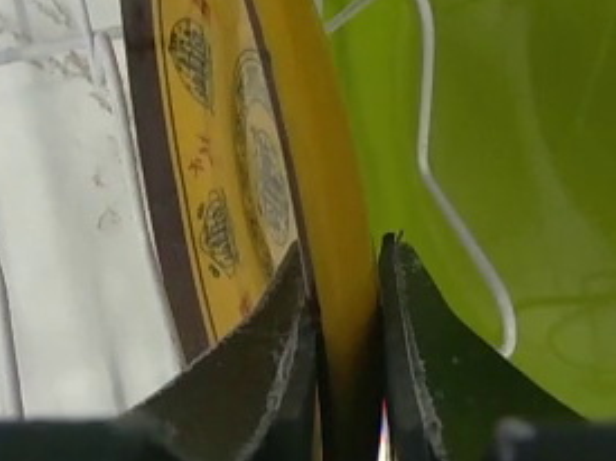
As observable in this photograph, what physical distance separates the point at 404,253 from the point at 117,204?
0.135 meters

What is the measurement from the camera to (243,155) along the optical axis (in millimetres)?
191

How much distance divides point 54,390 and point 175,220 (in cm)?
6.4

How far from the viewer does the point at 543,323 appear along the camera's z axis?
0.173m

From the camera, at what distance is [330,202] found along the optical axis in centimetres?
11.1

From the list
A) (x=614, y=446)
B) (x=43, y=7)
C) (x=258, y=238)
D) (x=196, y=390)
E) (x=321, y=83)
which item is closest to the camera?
(x=614, y=446)

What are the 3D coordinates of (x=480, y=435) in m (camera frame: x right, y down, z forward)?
(0.014, 0.017, 0.074)

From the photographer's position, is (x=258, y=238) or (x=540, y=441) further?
(x=258, y=238)

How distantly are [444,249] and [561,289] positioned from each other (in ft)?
0.115

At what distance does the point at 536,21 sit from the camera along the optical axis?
159 millimetres

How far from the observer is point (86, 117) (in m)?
0.251

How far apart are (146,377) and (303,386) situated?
16.7cm

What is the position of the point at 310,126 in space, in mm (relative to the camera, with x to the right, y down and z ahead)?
(0, -13, 111)

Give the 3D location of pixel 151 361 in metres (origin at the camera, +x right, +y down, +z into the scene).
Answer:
(-0.043, 0.036, 0.253)

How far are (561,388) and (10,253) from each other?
6.11 inches

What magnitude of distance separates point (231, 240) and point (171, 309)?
0.041 meters

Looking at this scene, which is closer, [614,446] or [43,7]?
[614,446]

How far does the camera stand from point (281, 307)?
0.113 meters

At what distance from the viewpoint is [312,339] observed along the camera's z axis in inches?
4.19

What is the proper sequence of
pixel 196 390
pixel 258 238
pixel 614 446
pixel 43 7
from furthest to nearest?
1. pixel 43 7
2. pixel 258 238
3. pixel 196 390
4. pixel 614 446

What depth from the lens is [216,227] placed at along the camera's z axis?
0.691 feet

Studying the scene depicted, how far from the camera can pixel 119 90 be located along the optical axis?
25.2 cm
